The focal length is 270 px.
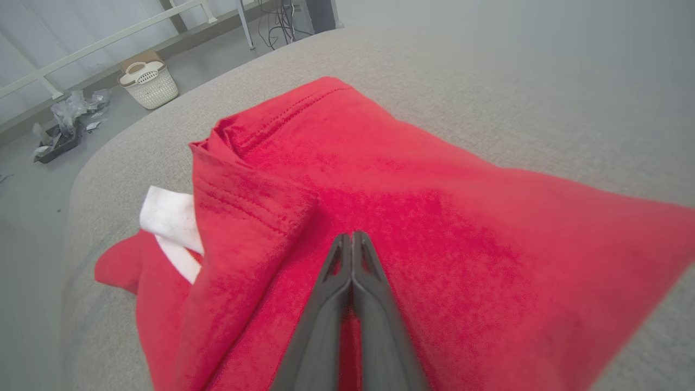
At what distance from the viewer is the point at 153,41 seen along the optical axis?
57.22 inches

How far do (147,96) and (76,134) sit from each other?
359 mm

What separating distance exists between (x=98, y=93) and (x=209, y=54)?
0.573 meters

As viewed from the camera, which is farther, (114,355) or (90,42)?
(90,42)

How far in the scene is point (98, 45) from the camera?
4.329 feet

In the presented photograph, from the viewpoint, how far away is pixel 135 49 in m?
1.423

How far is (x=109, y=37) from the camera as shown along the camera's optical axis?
133.1cm

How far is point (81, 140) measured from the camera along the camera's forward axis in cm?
110.6

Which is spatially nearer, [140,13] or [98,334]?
[98,334]

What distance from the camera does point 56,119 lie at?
1.132 m

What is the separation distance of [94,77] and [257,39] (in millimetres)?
884

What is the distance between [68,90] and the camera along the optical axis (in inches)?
52.39

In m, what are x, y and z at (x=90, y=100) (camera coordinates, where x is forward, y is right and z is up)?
(1.283, -1.282, 0.476)

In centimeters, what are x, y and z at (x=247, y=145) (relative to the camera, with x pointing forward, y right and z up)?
(15.1, -5.6, 2.8)

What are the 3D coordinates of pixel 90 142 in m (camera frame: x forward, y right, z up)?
(1.079, -1.072, 0.223)

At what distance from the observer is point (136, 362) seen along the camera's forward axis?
0.436 ft

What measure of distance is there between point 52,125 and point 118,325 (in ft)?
5.420

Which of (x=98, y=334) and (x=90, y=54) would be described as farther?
(x=90, y=54)

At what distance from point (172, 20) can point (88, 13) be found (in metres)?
0.380

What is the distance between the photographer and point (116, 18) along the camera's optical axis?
131.9 cm

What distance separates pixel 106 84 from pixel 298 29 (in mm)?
1067
